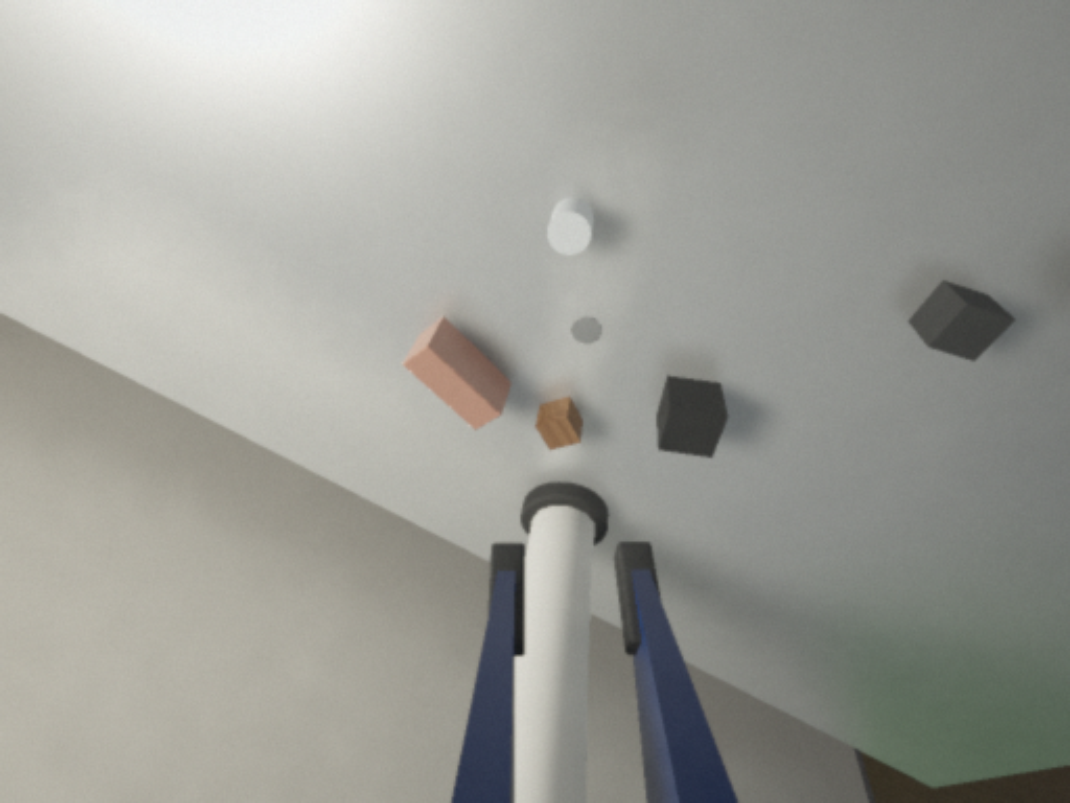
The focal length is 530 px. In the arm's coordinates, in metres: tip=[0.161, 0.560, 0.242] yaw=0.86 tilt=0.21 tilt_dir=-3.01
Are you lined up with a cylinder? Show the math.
Cylinder: at (571, 226)
Going straight down, the gripper lands at: (609, 187)
Error right in the picture ≈ -0.021 m
Error up in the picture ≈ -0.017 m
Picture right, in the arm's axes = (cos(yaw), sin(yaw)) = (cos(0.86), sin(0.86)) = (0.652, 0.758)
Picture up, in the arm's axes = (-sin(yaw), cos(yaw)) = (-0.758, 0.652)
Move = error right × picture right + error up × picture up = -0.021 × (0.652, 0.758) + (-0.017) × (-0.758, 0.652) = (-0.001, -0.027) m
Goal = tip + move = (0.161, 0.560) + (-0.001, -0.027) = (0.160, 0.533) m
Distance to move = √((-0.001)² + (-0.027)²) = 0.027 m
Lined up (within 0.02 m)? 0.027 ≥ 0.02, so no
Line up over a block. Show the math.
Block: at (458, 373)
Going straight down, the gripper lands at: (609, 187)
Error right in the picture ≈ -0.101 m
Error up in the picture ≈ -0.128 m
Picture right, in the arm's axes = (cos(yaw), sin(yaw)) = (cos(0.86), sin(0.86)) = (0.652, 0.758)
Picture up, in the arm's axes = (-sin(yaw), cos(yaw)) = (-0.758, 0.652)
Move = error right × picture right + error up × picture up = -0.101 × (0.652, 0.758) + (-0.128) × (-0.758, 0.652) = (0.031, -0.160) m
Goal = tip + move = (0.161, 0.560) + (0.031, -0.160) = (0.192, 0.400) m
Distance to move = √(0.031² + (-0.160)²) = 0.163 m
Already lined up (within 0.02 m)? 0.163 ≥ 0.02, so no
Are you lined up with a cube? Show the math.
Cube: at (690, 417)
Going straight down, the gripper lands at: (609, 187)
Error right in the picture ≈ 0.076 m
Error up in the picture ≈ -0.150 m
Picture right, in the arm's axes = (cos(yaw), sin(yaw)) = (cos(0.86), sin(0.86)) = (0.652, 0.758)
Picture up, in the arm's axes = (-sin(yaw), cos(yaw)) = (-0.758, 0.652)
Move = error right × picture right + error up × picture up = 0.076 × (0.652, 0.758) + (-0.150) × (-0.758, 0.652) = (0.163, -0.040) m
Goal = tip + move = (0.161, 0.560) + (0.163, -0.040) = (0.324, 0.520) m
Distance to move = √(0.163² + (-0.040)²) = 0.168 m
Lined up (within 0.02 m)? 0.168 ≥ 0.02, so no
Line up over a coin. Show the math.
Coin: at (586, 329)
Going straight down, the gripper lands at: (609, 187)
Error right in the picture ≈ -0.008 m
Error up in the picture ≈ -0.106 m
Picture right, in the arm's axes = (cos(yaw), sin(yaw)) = (cos(0.86), sin(0.86)) = (0.652, 0.758)
Picture up, in the arm's axes = (-sin(yaw), cos(yaw)) = (-0.758, 0.652)
Move = error right × picture right + error up × picture up = -0.008 × (0.652, 0.758) + (-0.106) × (-0.758, 0.652) = (0.075, -0.075) m
Goal = tip + move = (0.161, 0.560) + (0.075, -0.075) = (0.236, 0.485) m
Distance to move = √(0.075² + (-0.075)²) = 0.106 m
Already lined up (within 0.02 m)? 0.106 ≥ 0.02, so no
